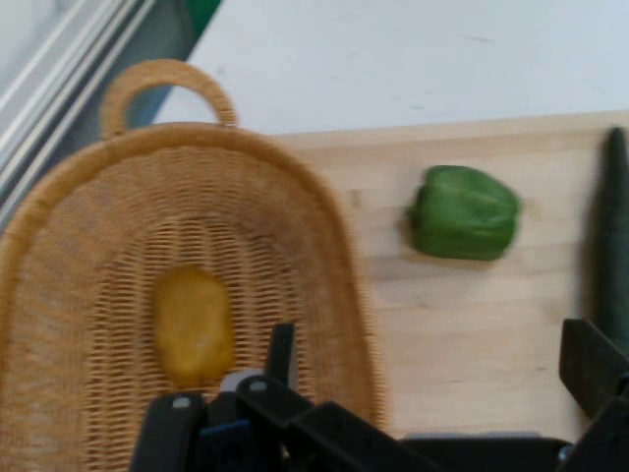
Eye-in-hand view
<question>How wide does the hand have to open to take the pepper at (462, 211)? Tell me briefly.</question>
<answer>Measured across, the pepper at (462, 211) comes to 3.4 in.</answer>
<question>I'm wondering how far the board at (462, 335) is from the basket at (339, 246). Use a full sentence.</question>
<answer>The vector from the basket at (339, 246) to the board at (462, 335) has a length of 5.0 in.</answer>
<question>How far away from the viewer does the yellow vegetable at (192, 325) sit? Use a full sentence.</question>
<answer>In this image, the depth of the yellow vegetable at (192, 325) is roughly 16.4 in.</answer>
